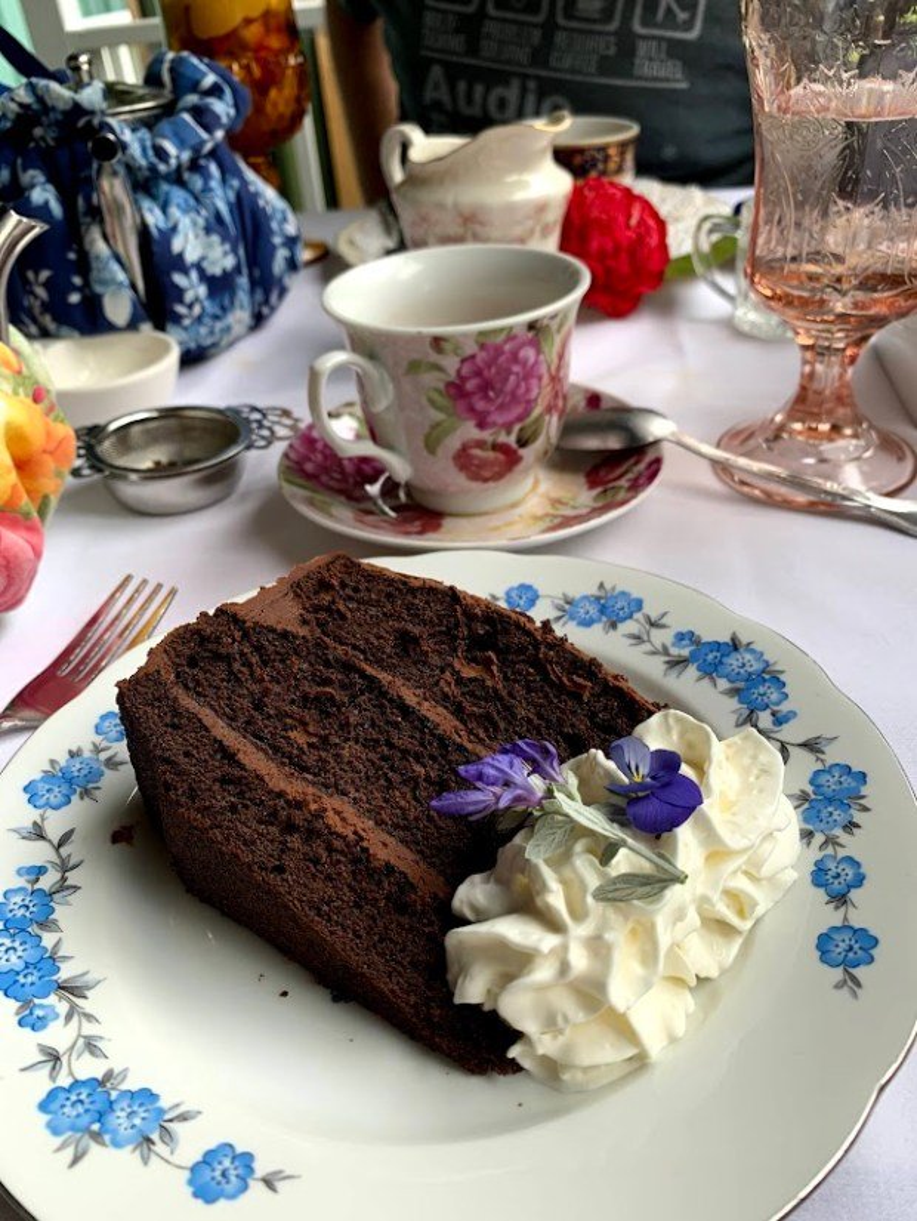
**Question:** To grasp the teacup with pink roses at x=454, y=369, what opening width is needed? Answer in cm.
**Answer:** 10.4 centimetres.

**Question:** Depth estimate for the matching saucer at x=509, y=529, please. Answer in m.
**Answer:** 0.640 metres.

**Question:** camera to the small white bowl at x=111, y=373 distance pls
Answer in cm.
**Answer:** 75.2 centimetres.

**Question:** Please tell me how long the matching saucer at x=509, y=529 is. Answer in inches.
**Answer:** 5.9 inches.

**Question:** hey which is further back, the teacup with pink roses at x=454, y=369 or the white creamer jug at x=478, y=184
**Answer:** The white creamer jug.

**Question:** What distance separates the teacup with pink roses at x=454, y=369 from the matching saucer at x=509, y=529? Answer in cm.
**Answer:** 6.7 centimetres.

